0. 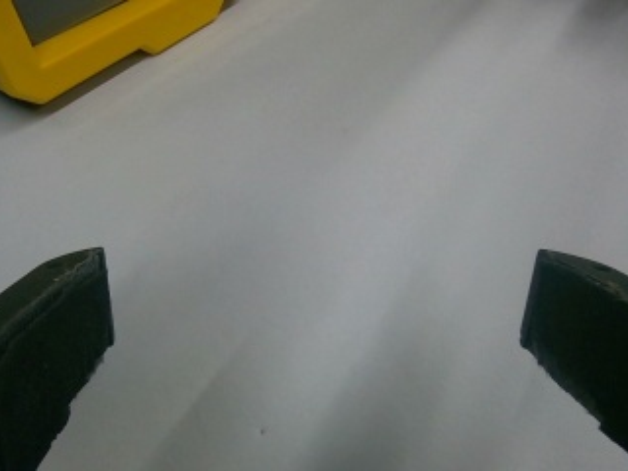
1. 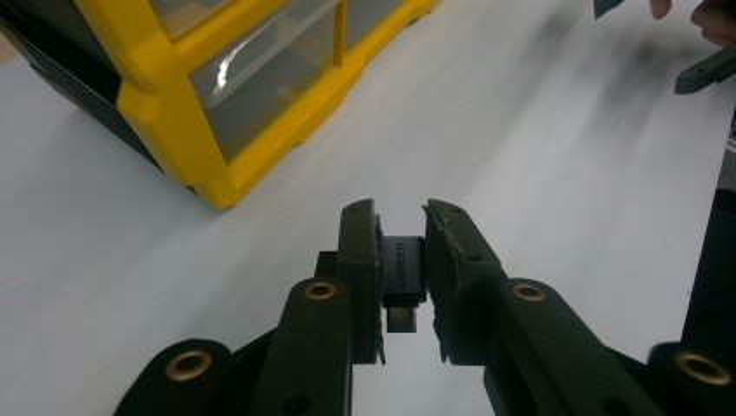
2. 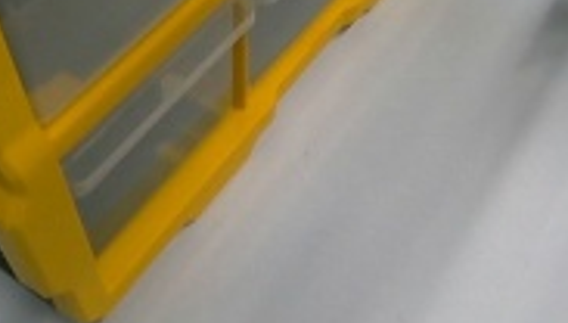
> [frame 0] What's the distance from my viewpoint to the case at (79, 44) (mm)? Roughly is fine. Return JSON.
{"result_mm": 181}
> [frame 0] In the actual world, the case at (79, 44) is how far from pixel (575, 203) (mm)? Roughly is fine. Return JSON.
{"result_mm": 227}
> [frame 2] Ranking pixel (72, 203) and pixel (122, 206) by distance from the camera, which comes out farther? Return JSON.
{"result": "pixel (122, 206)"}
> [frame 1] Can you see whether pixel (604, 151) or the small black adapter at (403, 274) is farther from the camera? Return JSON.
{"result": "pixel (604, 151)"}
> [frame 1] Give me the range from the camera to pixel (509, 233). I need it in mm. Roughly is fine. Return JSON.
{"result_mm": 265}
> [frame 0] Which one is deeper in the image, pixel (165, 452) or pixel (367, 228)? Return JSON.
{"result": "pixel (367, 228)"}
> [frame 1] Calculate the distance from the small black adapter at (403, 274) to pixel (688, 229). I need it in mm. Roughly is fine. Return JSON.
{"result_mm": 293}
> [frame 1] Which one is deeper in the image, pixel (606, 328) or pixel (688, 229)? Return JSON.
{"result": "pixel (688, 229)"}
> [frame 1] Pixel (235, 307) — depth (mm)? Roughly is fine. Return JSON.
{"result_mm": 222}
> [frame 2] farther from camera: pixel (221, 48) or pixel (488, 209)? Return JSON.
{"result": "pixel (488, 209)"}
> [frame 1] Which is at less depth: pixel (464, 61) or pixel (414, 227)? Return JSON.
{"result": "pixel (414, 227)"}
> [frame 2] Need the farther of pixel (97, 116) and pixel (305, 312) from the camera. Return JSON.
{"result": "pixel (305, 312)"}
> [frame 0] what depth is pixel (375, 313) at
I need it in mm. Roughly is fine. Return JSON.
{"result_mm": 147}
